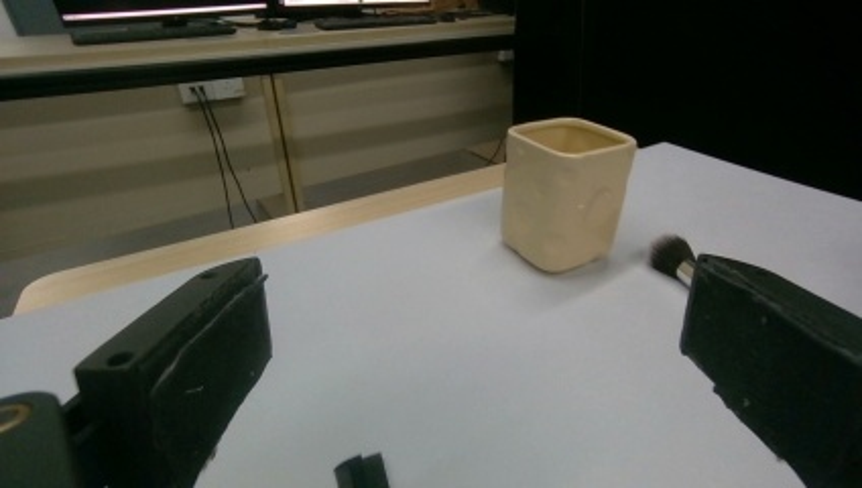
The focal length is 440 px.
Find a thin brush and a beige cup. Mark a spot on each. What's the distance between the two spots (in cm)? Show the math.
Thin brush: at (671, 257), depth ≈ 36.3 cm
Beige cup: at (570, 157), depth ≈ 31.4 cm
Offset in the image plane ≈ 12.3 cm
Depth offset = 36.3 - 31.4 = 4.9 cm
Straight-line distance = sqrt(offset in the image plane^2 + depth offset^2) = sqrt(12.3^2 + 4.9^2) = 13.2 cm
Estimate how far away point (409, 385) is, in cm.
27.7
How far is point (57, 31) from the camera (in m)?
1.388
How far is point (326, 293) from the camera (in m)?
0.357
